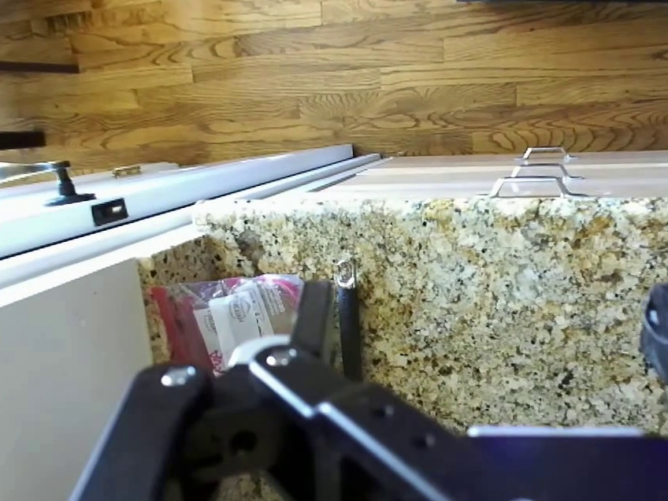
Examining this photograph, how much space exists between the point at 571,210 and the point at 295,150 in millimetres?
1164

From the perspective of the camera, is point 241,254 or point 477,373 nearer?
point 477,373

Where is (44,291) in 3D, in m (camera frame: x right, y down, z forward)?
(-0.240, 0.034, 0.505)

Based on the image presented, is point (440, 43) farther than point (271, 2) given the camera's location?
No

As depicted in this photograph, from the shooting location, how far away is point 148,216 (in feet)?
2.612

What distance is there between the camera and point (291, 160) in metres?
1.238

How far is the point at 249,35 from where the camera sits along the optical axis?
160.5 centimetres

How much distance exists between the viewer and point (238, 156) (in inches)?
66.49

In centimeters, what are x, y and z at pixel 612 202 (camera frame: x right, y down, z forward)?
(26.4, -4.6, 52.8)

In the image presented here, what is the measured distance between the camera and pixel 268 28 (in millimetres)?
1582

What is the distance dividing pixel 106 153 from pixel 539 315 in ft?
5.292

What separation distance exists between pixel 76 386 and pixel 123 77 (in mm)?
1446

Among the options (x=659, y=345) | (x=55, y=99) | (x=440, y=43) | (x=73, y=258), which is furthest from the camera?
(x=55, y=99)

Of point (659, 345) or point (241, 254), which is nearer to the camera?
point (659, 345)

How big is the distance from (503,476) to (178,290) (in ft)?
1.862

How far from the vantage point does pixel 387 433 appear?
0.087 metres

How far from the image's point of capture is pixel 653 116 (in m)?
1.279

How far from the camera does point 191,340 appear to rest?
0.614 m

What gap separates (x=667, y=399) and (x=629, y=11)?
3.426ft

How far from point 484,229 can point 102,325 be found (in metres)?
0.378

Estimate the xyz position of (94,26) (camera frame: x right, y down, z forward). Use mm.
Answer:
(-699, -658, 1775)

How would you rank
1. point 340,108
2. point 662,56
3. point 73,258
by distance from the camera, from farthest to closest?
point 340,108 → point 662,56 → point 73,258

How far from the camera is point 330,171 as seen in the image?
1189mm
